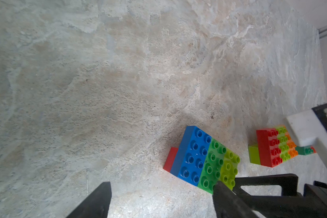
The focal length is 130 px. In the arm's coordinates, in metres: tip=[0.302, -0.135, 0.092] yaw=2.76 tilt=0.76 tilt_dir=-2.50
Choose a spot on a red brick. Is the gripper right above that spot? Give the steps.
Red brick: at (171, 160)
Going straight down, the gripper lands at: (134, 163)
Gap right in the picture ≈ 0.047 m
Gap up in the picture ≈ 0.002 m
Picture right, in the arm's axes = (cos(yaw), sin(yaw)) = (cos(2.76), sin(2.76)) = (-0.928, 0.372)
Picture up, in the arm's axes = (-sin(yaw), cos(yaw)) = (-0.372, -0.928)
Move = gap right × picture right + gap up × picture up = 0.047 × (-0.928, 0.372) + 0.002 × (-0.372, -0.928) = (-0.044, 0.016) m
New position = tip + move = (0.302, -0.135) + (-0.044, 0.016) = (0.258, -0.119) m
Length of the move = √((-0.044)² + 0.016²) = 0.047 m
Lined up (within 0.02 m)? 0.047 ≥ 0.02, so no
